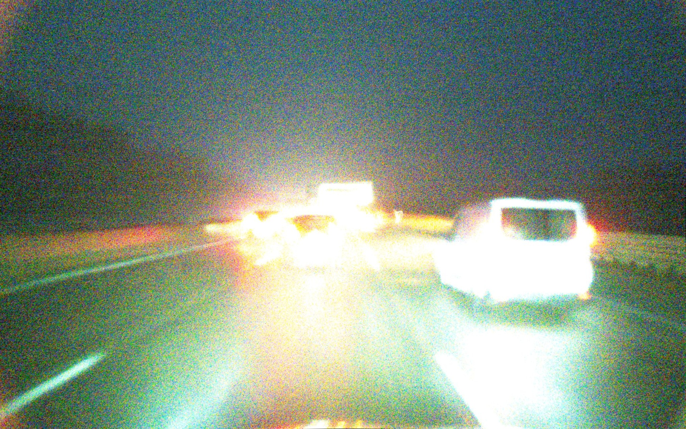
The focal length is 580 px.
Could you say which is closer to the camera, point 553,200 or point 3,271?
point 553,200

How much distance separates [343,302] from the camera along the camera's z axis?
10.0 m

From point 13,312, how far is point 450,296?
24.4 feet

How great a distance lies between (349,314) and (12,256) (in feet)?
31.2

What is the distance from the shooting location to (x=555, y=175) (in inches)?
301

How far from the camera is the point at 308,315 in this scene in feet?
29.1

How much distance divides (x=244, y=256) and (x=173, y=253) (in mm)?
4916

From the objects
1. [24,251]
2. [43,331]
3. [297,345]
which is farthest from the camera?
[24,251]

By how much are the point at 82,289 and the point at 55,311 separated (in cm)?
262

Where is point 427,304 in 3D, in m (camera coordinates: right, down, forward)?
(1.39, 1.57, 10.24)

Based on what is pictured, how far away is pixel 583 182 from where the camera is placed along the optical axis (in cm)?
769

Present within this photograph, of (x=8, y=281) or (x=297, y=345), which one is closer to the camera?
(x=297, y=345)

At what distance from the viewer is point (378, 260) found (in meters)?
19.6

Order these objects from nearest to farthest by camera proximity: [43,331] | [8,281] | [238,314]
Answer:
[43,331] < [238,314] < [8,281]

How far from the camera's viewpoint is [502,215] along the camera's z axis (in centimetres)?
829

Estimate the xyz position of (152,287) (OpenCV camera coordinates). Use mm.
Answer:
(-4061, 1503, 11951)

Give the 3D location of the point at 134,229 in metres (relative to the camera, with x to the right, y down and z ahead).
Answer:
(-8.22, 0.68, 22.12)

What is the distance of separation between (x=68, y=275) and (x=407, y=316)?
9141mm

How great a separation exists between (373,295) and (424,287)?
6.02ft

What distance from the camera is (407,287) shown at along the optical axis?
12.3 meters

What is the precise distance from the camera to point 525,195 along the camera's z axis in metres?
7.83

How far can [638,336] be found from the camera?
7.62 metres

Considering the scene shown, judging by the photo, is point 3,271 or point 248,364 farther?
point 3,271
